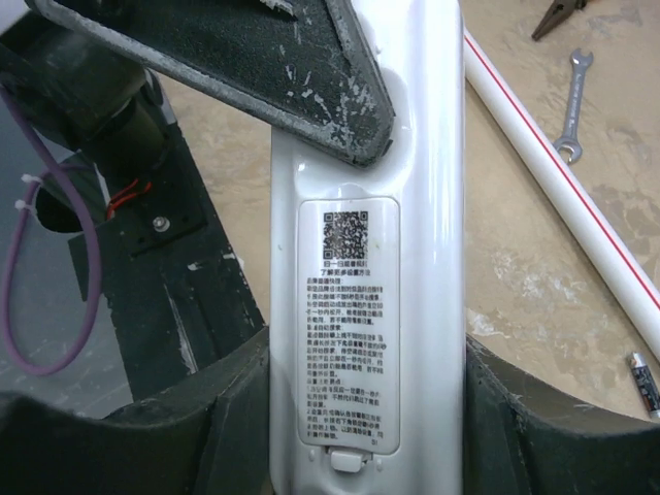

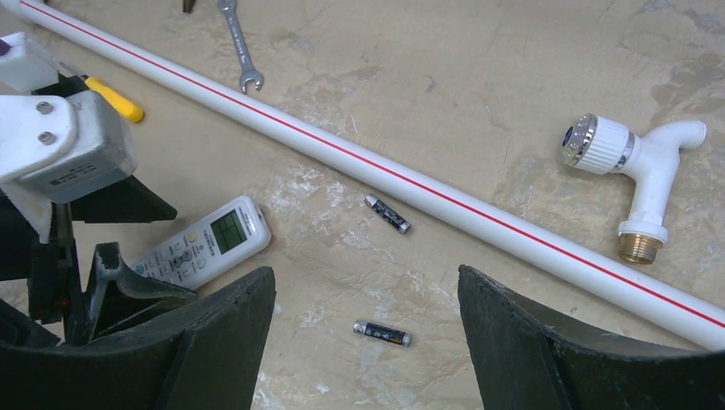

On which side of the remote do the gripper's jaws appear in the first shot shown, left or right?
Left.
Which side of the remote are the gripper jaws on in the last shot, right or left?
Right.
